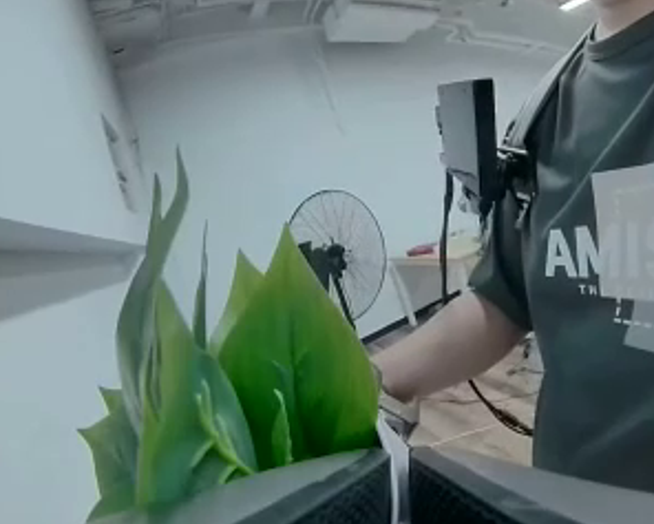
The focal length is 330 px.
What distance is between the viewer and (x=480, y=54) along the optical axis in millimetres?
3104

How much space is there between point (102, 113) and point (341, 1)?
2031 mm

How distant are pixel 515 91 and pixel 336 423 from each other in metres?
4.261

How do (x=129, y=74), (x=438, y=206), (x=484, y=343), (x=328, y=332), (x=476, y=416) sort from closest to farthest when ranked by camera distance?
(x=328, y=332) < (x=484, y=343) < (x=476, y=416) < (x=129, y=74) < (x=438, y=206)

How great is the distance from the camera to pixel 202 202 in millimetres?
2552

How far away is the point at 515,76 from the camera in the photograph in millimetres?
3218

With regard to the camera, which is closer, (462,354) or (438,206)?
(462,354)

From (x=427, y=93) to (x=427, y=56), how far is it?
419 millimetres

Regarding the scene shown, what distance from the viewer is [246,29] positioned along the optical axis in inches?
100.38

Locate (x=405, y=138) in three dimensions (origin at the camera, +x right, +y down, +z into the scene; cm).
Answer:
(69.4, -115.8, 294.8)

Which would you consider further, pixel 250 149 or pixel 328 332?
pixel 250 149

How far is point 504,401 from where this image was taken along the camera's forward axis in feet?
5.161

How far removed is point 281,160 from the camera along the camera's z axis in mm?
2697

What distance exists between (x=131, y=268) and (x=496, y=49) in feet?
13.294

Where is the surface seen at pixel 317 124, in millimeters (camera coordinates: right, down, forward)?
(-106, -1153, 2757)

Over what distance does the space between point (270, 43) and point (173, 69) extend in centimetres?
81.1

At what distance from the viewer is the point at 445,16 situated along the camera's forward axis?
2.776 metres

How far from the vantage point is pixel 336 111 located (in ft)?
9.163

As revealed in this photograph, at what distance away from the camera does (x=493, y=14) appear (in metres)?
2.749

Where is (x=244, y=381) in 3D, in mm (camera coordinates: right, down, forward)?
(-30, 42, 116)

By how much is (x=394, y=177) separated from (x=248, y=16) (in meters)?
1.891

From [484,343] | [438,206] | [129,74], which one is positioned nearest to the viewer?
[484,343]
